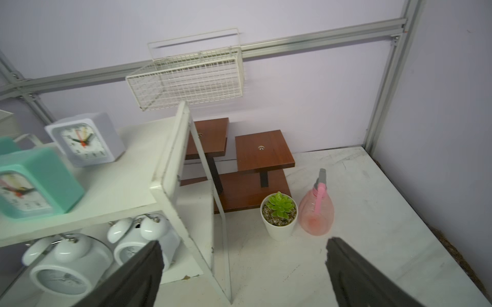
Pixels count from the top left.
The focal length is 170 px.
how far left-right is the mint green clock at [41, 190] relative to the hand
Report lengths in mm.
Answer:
left by 191 mm
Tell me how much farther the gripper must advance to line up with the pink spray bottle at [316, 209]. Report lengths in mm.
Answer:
218 mm
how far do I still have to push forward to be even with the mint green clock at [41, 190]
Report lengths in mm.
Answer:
65 mm
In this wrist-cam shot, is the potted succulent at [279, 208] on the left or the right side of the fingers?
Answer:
right
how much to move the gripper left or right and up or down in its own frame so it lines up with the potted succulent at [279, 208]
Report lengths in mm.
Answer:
right by 83 mm; down by 209 mm
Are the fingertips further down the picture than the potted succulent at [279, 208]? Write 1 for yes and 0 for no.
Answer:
1
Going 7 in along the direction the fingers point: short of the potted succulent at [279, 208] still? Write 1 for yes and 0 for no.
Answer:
1
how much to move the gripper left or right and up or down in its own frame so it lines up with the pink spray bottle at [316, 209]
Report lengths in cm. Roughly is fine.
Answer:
right by 16 cm; down by 19 cm
